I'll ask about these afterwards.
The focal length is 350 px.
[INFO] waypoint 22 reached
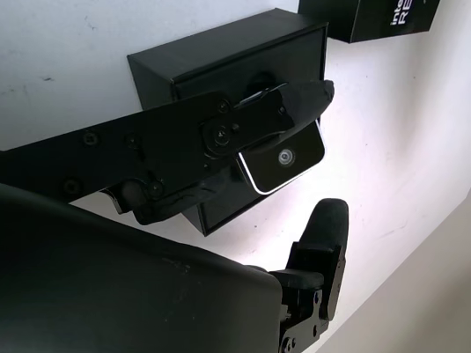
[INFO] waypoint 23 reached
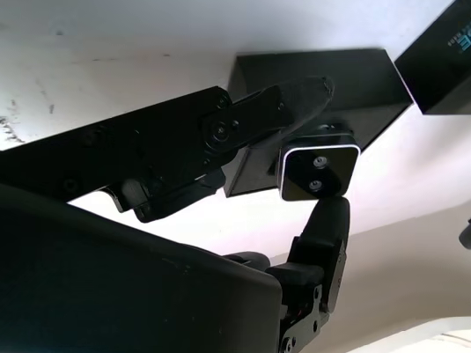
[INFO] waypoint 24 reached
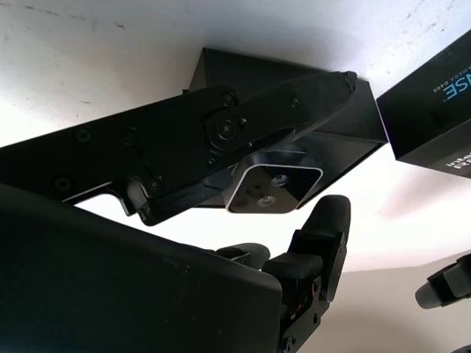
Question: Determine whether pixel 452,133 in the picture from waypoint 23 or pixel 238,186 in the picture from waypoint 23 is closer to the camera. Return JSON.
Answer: {"result": "pixel 238,186 in the picture from waypoint 23"}

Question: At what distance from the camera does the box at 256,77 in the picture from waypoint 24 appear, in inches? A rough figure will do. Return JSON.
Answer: {"result_in": 6}

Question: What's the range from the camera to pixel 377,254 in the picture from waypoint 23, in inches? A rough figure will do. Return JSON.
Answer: {"result_in": 37}

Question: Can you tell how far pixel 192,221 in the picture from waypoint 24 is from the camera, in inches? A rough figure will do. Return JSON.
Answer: {"result_in": 14}

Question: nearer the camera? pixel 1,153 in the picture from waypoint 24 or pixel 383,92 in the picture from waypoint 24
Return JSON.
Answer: {"result": "pixel 1,153 in the picture from waypoint 24"}

